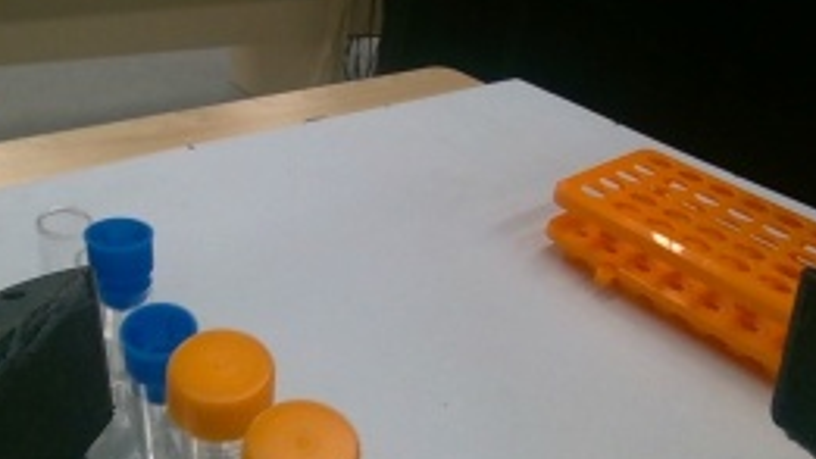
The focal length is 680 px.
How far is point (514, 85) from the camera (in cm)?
71.5
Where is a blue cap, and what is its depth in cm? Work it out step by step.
Position in the image: (117, 238)
Edge pixels: (118, 220), (118, 307)
Size in the image = 307 - 220 = 87 px
Real size ≈ 2.2 cm
Depth = focal length · real size / size in the image = 680 · 2.2 / 87 = 17.2 cm
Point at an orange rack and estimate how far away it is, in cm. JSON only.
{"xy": [680, 238], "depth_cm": 38.0}
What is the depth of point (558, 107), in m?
0.672
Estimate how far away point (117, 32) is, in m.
1.577
